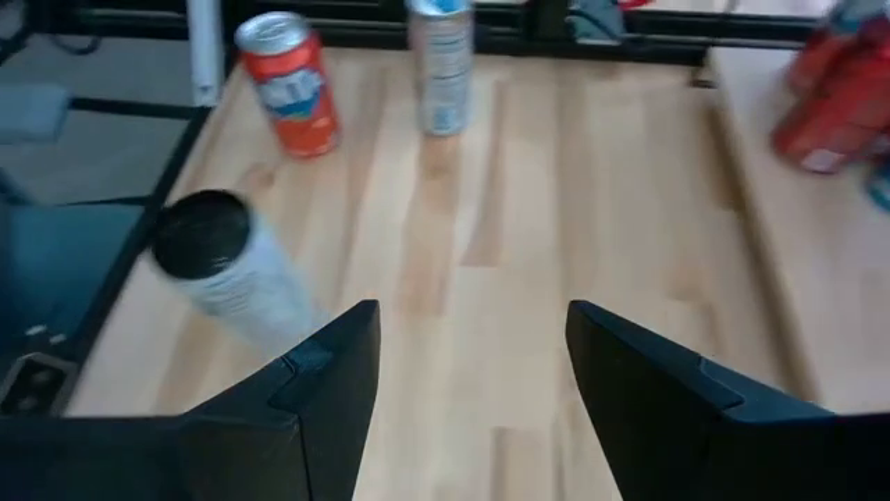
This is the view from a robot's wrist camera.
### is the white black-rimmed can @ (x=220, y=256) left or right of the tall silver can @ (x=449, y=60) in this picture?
Left

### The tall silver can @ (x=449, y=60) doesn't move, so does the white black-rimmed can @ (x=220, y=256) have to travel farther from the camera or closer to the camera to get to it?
Farther

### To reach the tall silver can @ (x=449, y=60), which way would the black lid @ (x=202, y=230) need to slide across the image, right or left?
Right

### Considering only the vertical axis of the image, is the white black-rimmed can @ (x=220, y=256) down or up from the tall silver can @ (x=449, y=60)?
Down

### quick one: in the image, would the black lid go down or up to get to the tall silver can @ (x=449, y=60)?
Up

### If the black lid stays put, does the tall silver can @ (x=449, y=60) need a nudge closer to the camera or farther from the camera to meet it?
Closer

